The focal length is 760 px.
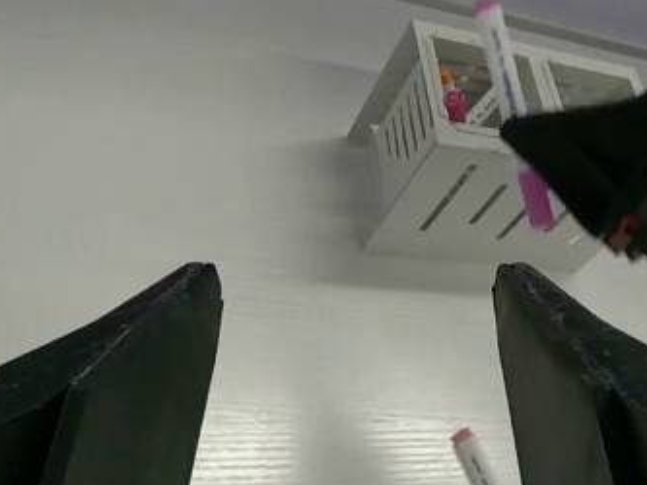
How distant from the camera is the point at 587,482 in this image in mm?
84

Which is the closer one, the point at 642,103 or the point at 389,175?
the point at 642,103

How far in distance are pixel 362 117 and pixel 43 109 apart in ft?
0.73

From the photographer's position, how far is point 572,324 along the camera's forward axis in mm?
105

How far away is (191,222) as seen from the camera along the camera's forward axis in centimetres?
50.9

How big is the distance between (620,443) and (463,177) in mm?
410

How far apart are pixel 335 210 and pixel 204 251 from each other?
0.341ft

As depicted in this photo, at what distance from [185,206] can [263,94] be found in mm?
128

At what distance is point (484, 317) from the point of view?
0.54m

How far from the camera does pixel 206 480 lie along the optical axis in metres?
0.42

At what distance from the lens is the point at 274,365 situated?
0.47 m

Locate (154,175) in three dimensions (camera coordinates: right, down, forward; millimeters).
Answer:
(-113, -46, 519)

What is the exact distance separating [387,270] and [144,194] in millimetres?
173

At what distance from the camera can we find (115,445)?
9.6 cm

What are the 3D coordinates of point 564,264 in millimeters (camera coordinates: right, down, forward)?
(188, 17, 583)

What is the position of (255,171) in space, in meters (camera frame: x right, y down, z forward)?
(-0.048, -0.051, 0.549)

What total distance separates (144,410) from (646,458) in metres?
0.07

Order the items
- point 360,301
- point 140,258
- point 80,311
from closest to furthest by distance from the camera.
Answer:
point 80,311 → point 140,258 → point 360,301

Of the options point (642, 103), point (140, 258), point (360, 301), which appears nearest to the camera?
point (642, 103)

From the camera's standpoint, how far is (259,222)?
1.726 feet

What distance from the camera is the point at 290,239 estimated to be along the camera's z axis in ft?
1.73

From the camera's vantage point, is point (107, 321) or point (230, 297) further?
point (230, 297)
